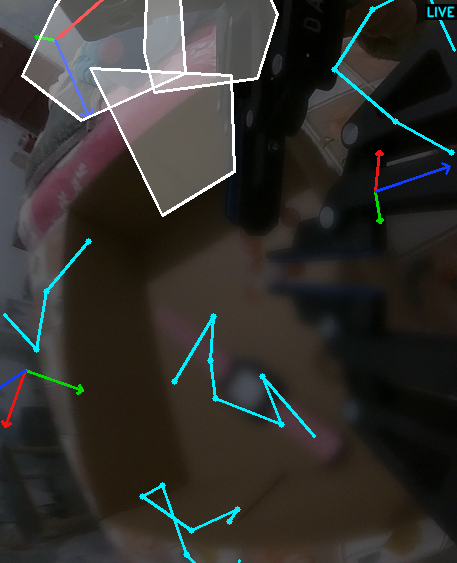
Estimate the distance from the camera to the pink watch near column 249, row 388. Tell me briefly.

Its depth is about 20.3 centimeters.

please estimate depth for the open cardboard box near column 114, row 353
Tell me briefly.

I'd say 22.6 centimeters.

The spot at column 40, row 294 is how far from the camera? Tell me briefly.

Maybe 43.8 centimeters.

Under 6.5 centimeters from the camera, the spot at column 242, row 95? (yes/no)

No.

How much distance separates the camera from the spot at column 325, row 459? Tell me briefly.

Its depth is about 15.8 centimeters.

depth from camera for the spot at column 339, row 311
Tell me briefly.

About 8.0 centimeters from the camera.

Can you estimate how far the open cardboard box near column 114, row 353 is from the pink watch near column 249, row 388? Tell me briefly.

Somewhere around 12.4 centimeters.

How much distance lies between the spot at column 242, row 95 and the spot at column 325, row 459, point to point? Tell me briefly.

Close to 23.4 centimeters.

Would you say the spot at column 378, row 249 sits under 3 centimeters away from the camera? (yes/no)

No.

